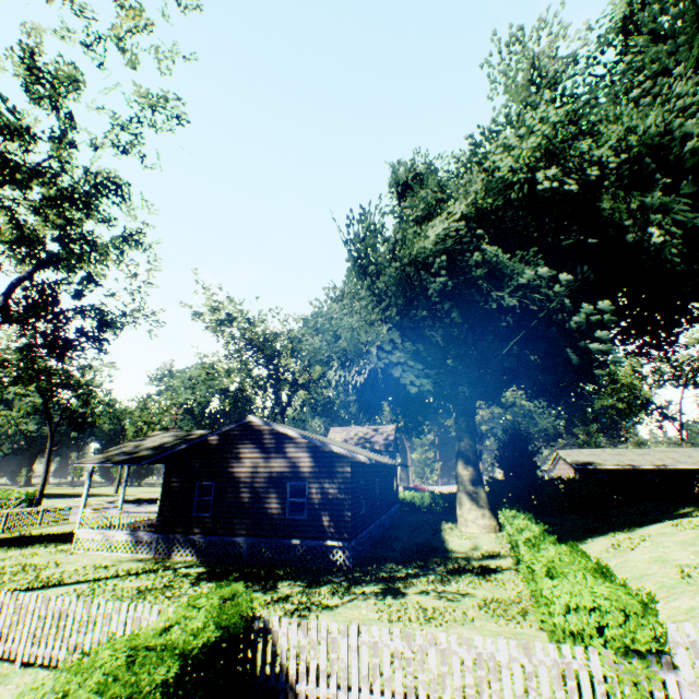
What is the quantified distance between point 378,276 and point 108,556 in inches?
762

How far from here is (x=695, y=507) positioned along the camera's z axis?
59.8ft

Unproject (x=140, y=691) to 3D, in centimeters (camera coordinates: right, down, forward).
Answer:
(-251, 411, 420)

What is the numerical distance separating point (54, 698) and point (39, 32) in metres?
18.0

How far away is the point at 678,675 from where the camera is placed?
521cm

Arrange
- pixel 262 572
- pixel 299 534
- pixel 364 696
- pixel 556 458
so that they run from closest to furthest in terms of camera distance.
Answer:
pixel 364 696, pixel 262 572, pixel 299 534, pixel 556 458

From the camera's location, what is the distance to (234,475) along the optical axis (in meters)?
17.7

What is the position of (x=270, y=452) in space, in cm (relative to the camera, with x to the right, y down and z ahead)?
(-399, 520, 1759)

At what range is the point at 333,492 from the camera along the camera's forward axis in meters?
16.3

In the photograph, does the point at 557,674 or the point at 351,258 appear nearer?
the point at 557,674

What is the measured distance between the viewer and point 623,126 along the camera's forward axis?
65.5 ft

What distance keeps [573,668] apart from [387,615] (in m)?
5.82

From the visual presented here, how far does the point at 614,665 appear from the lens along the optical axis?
5.43m

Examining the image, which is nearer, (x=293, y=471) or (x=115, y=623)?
(x=115, y=623)

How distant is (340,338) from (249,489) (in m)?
11.5

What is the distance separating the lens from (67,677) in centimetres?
422

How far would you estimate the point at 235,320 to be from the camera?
40125 mm

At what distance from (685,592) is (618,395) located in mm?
65930

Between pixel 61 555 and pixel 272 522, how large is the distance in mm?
11357

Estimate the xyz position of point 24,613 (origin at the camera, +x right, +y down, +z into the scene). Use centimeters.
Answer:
(-740, 601, 796)

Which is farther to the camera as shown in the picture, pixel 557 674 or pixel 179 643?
pixel 557 674

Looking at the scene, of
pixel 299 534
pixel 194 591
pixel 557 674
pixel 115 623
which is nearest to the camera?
pixel 557 674

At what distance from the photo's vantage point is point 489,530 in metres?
21.1
